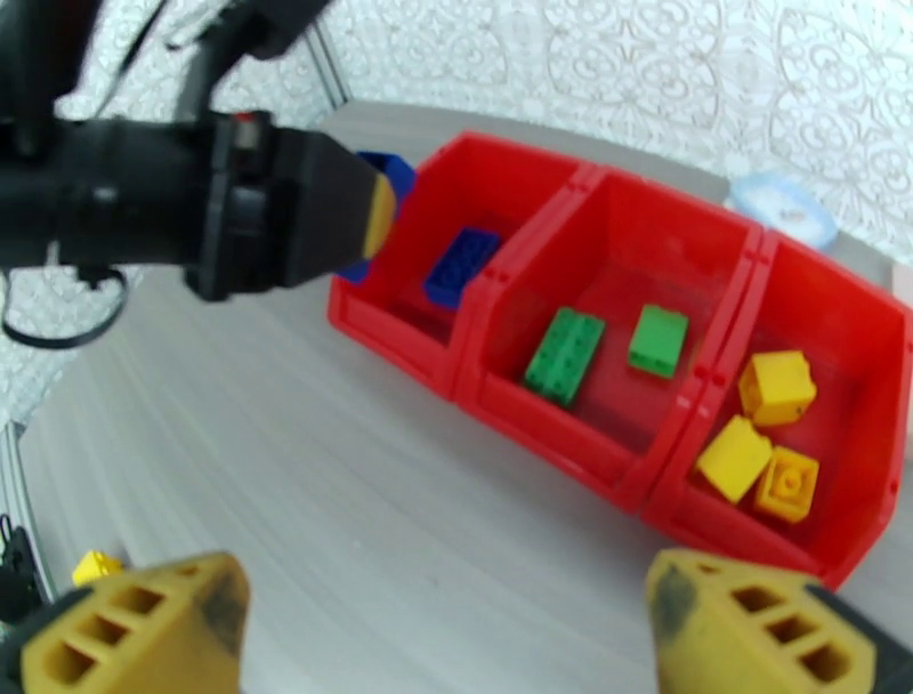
Q1. Dragging the yellow brick seen at (734,461) to the right in the image: away from the centre or toward the centre?
A1. away from the centre

Q2. To slide the green lego seen at (556,372) toward the yellow brick seen at (734,461), which way should I push it, right or left, from the camera's view?
A2. right

Q3. If the wrist turned the camera toward the red tray seen at (806,305), would it be turning right or left?
A3. right

